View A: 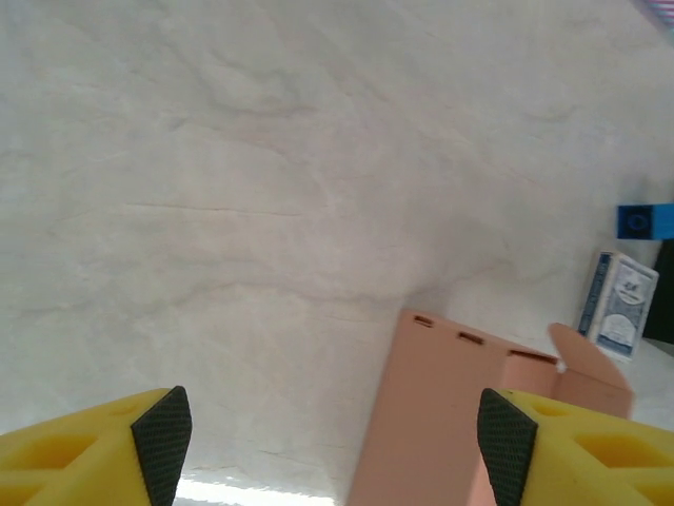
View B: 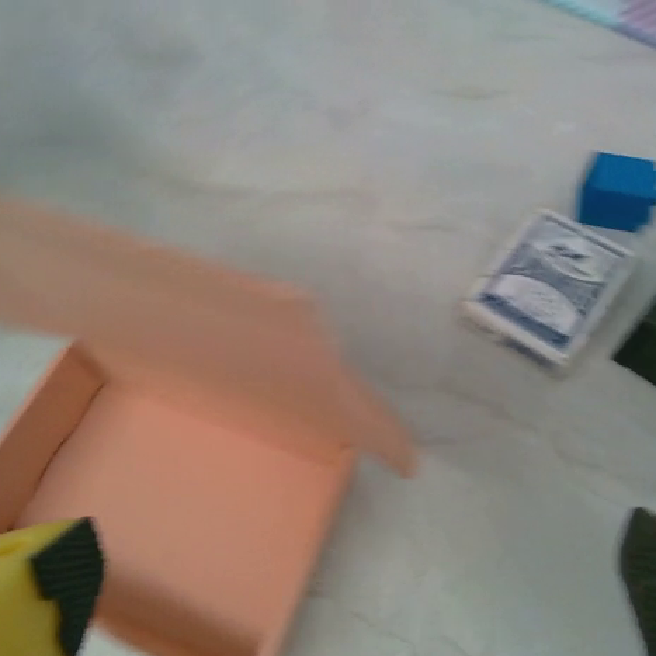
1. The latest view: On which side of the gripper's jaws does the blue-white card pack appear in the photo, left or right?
right
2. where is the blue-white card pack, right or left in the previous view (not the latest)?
right
